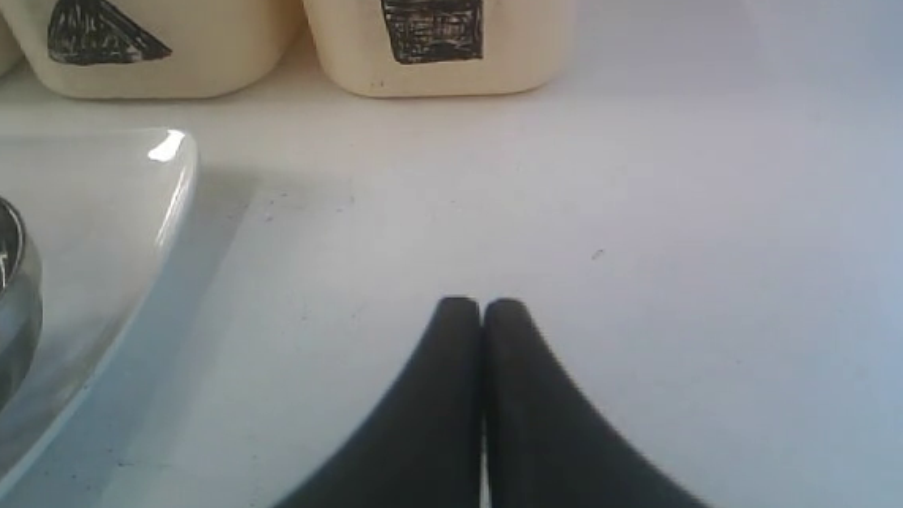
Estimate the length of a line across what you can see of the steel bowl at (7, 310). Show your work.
Real size ≈ 7.2 cm
Opposite edges: (6, 201), (6, 405)
Size in the image = 405 - 201 = 204 px
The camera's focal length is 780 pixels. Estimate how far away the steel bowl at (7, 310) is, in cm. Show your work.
Distance = focal length * real size / size in the image = 780 * 7.2 / 204 = 27.5 cm
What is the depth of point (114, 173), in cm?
40.1
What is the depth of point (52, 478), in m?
0.269
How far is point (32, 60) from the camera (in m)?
0.450
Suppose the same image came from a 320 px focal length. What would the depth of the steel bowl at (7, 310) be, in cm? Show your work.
Distance = focal length * real size / size in the image = 320 * 7.2 / 204 = 11.3 cm
